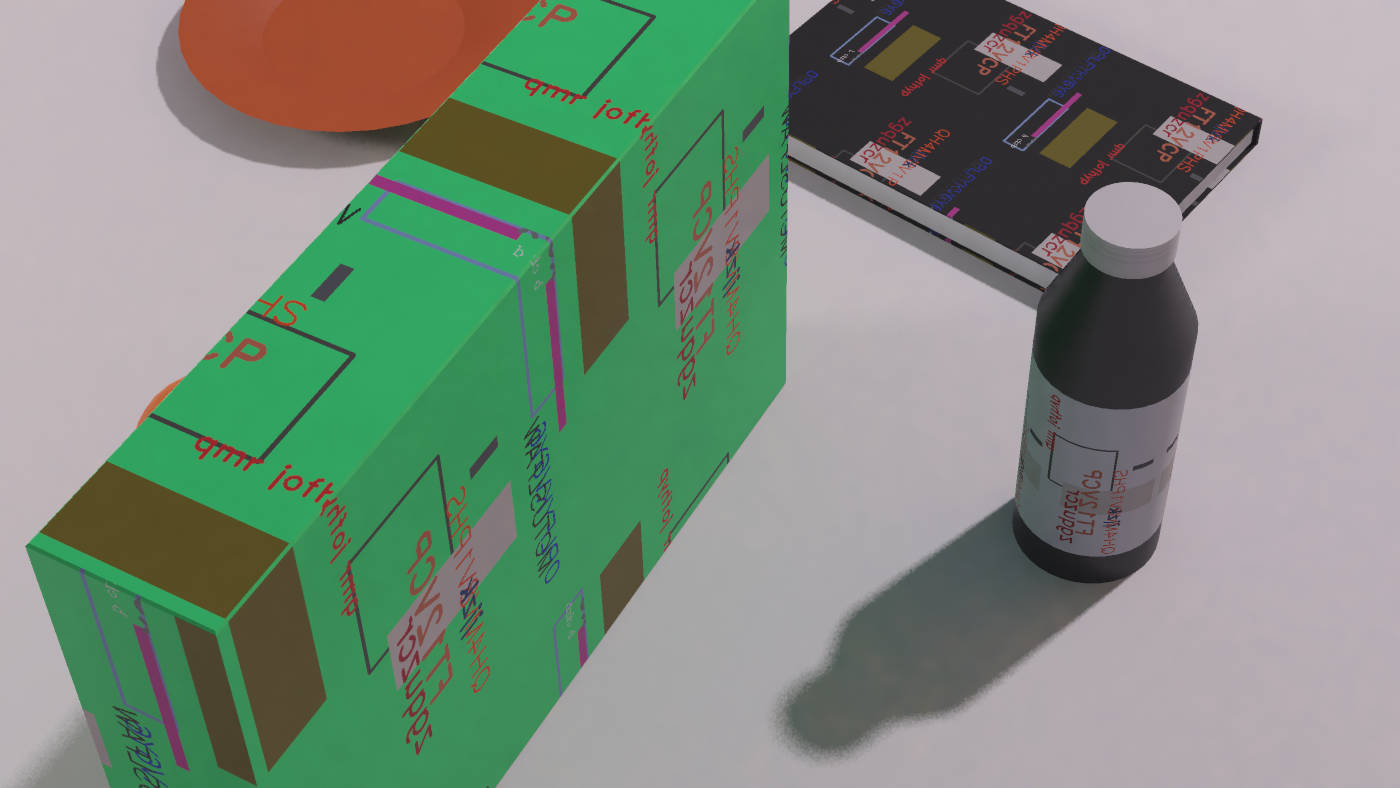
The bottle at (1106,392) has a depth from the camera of 77cm.
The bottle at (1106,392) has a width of 5cm.
